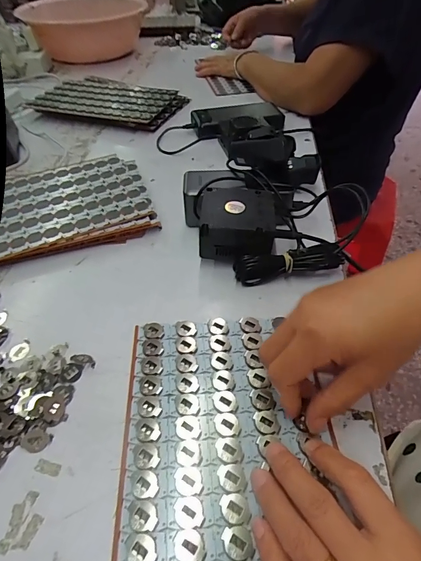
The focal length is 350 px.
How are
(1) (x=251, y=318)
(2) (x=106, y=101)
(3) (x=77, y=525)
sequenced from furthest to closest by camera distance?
(2) (x=106, y=101) → (1) (x=251, y=318) → (3) (x=77, y=525)

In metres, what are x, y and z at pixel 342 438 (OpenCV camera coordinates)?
(0.099, 0.118, 0.263)

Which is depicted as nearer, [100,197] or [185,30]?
[100,197]

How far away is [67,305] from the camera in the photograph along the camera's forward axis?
0.360 meters

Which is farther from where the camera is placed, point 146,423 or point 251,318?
point 251,318

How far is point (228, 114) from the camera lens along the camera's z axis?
60.5 cm

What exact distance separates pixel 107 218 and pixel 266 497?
331 mm

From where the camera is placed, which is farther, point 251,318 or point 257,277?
point 257,277

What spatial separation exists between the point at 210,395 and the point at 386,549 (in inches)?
5.74

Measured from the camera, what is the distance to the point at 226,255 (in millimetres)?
373

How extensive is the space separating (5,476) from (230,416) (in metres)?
0.166

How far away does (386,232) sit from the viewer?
36.52 inches

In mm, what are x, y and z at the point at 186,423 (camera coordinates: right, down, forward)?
(-18, 109, 268)

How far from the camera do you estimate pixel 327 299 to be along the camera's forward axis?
238 millimetres

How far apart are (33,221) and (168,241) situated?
6.36 inches

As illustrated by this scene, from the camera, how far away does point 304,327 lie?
230mm

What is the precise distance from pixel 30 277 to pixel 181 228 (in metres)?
0.180

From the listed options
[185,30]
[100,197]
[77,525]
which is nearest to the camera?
[77,525]

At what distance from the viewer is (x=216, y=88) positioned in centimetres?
76.1

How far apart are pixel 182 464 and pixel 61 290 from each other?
0.220 metres

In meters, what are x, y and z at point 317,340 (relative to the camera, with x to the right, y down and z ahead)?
(0.068, 0.038, 0.223)

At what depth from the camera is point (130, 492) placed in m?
0.238

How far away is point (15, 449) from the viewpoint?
0.858 ft
